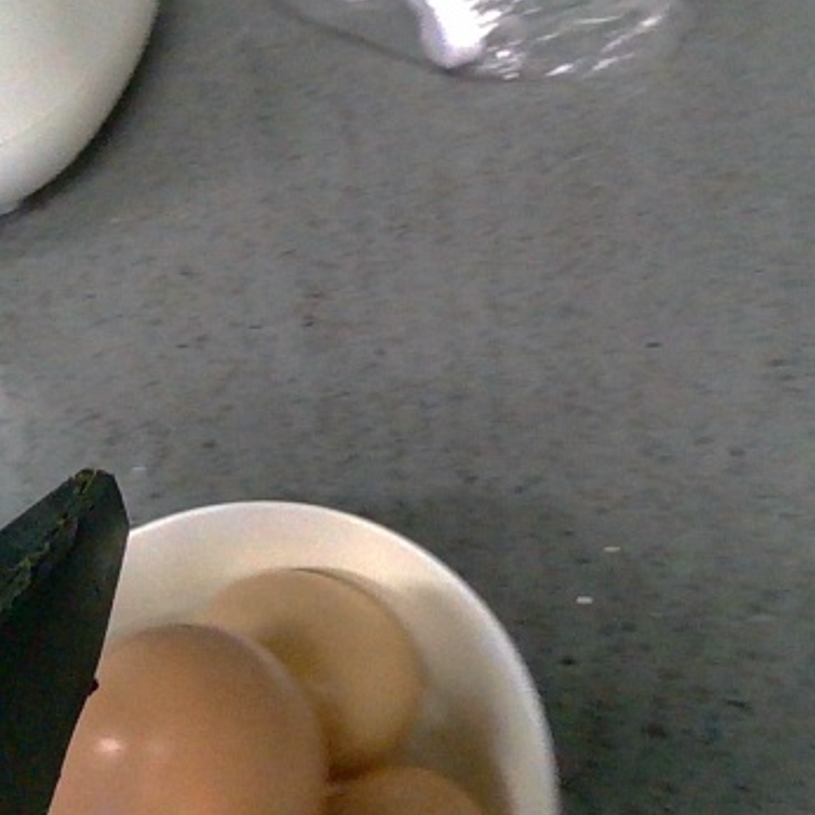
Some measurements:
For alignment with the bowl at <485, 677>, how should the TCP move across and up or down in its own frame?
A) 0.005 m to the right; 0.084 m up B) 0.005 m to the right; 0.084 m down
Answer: B)
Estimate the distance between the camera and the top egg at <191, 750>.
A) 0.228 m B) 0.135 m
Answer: B)
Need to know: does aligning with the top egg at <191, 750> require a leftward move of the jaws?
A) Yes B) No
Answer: A)
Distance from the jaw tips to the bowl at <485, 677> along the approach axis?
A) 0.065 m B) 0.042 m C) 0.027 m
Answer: B)
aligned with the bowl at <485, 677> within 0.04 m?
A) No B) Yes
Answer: A)
